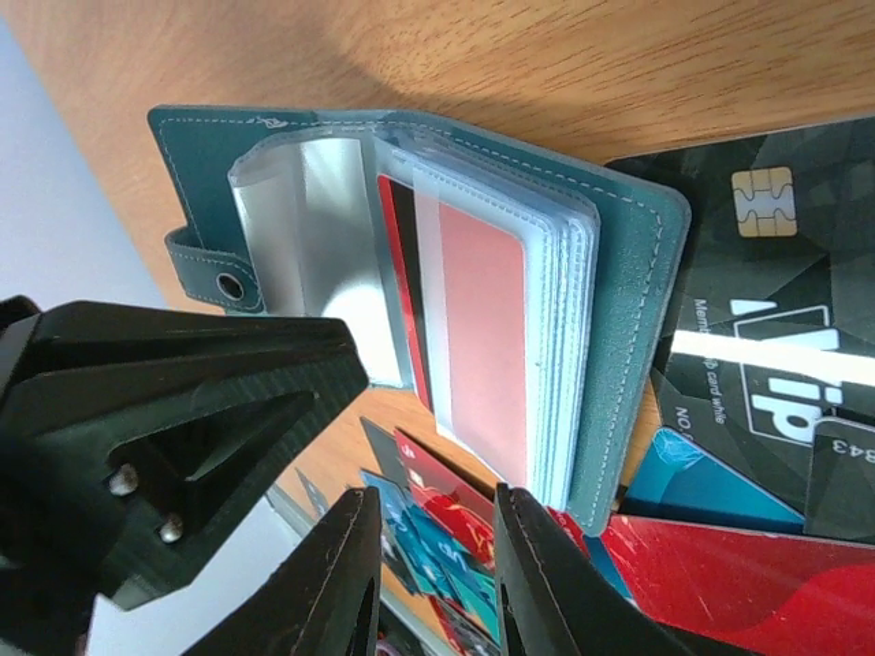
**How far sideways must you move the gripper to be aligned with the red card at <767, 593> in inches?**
2.9 to the right

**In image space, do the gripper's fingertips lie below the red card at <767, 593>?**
no

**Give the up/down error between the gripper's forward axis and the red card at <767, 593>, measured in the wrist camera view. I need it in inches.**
1.3 down

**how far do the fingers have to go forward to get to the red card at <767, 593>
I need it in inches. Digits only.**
0.4

